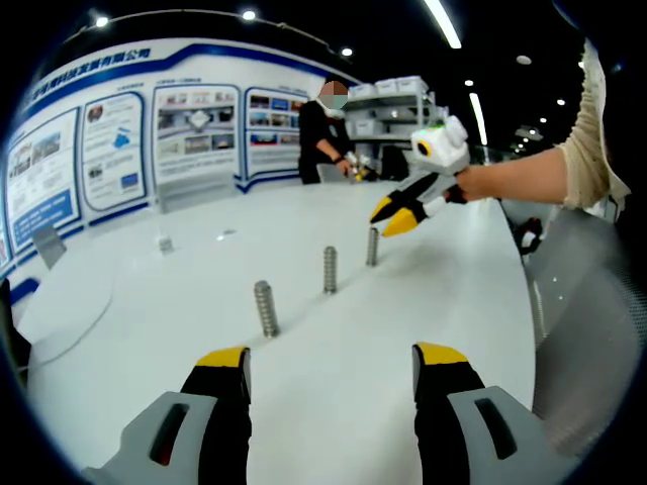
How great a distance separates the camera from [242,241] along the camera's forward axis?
1.380 feet

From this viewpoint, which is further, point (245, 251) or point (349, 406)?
point (245, 251)

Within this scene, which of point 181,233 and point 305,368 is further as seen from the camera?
point 181,233

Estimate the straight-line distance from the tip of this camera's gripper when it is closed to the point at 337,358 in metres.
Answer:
0.064

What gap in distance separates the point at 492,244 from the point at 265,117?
2461mm

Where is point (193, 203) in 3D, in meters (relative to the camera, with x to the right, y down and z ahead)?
(-0.652, -0.211, 0.889)

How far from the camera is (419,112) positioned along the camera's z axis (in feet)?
5.885

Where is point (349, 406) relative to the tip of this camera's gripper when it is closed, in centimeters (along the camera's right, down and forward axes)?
(1.2, 5.7, 0.7)

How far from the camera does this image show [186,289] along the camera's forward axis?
254 mm

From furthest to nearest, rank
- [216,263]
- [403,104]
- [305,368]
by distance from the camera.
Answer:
[403,104] → [216,263] → [305,368]

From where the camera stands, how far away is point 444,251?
366 mm

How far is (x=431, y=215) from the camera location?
0.267 m

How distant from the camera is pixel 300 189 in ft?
3.735

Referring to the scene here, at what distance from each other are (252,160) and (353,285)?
7.445 feet

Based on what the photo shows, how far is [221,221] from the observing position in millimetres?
573

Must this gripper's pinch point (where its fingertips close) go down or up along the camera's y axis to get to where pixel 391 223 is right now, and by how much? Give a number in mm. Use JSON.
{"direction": "up", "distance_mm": 90}

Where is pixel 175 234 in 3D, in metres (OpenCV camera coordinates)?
(-0.412, -0.032, 0.478)

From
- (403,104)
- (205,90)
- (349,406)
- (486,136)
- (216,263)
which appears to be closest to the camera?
(349,406)

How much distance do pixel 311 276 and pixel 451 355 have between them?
0.230 meters

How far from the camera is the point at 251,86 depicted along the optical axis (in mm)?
1776

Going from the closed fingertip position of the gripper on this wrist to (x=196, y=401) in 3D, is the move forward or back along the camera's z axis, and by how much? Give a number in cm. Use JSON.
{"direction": "back", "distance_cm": 6.3}

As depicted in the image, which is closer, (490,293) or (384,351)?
(384,351)

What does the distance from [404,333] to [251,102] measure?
2.520 metres

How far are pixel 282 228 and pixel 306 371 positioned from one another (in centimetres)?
37.8

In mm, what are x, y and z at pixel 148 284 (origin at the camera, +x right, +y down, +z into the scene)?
(-291, 61, 255)

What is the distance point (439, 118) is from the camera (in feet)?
8.416

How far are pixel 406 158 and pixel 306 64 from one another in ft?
6.323
